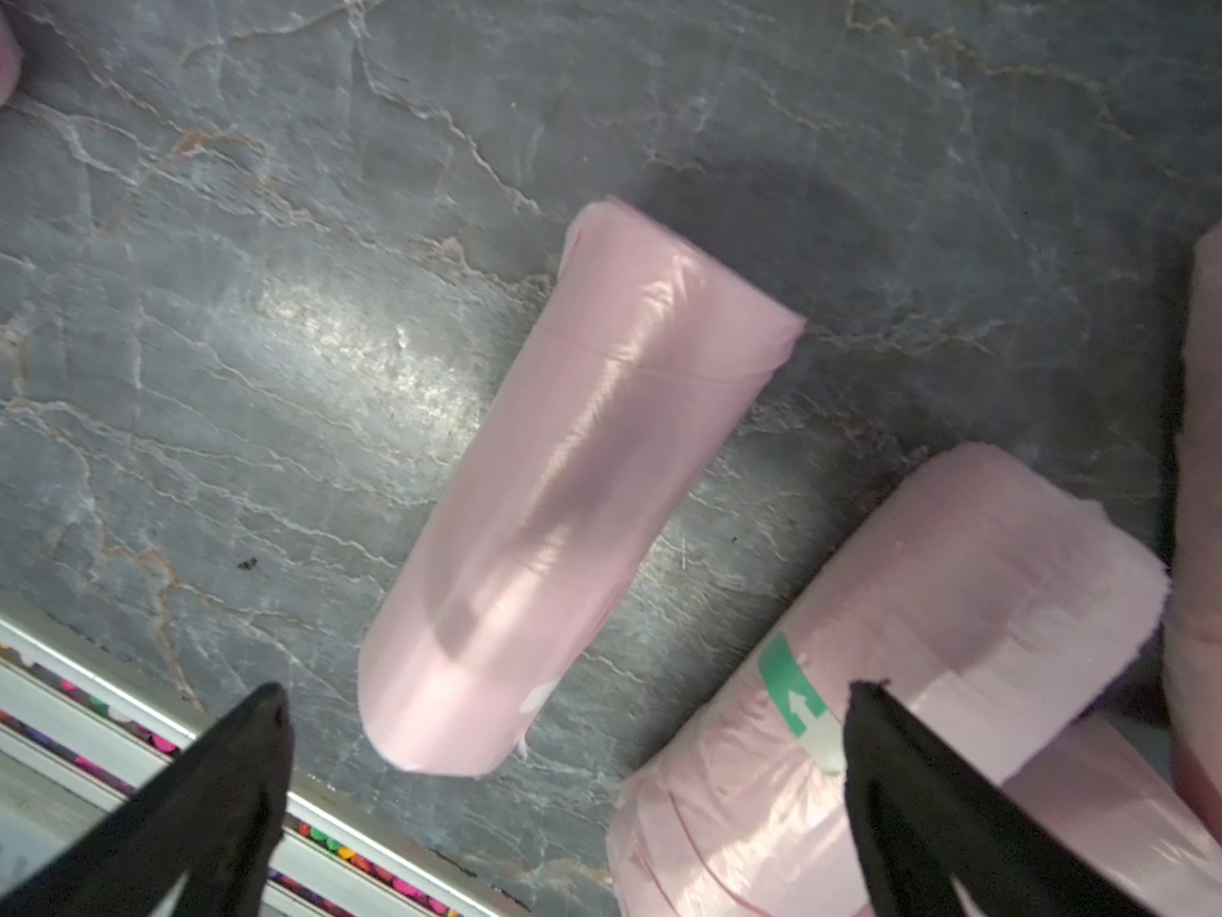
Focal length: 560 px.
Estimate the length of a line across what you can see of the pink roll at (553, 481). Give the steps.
True size ≈ 12.0 cm
Opposite edges: (378, 748), (704, 253)
Size in the image = sqrt((704 - 378)^2 + (748 - 253)^2) = 593 px
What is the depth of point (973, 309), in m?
0.131
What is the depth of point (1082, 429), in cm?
13.6
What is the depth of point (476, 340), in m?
0.145
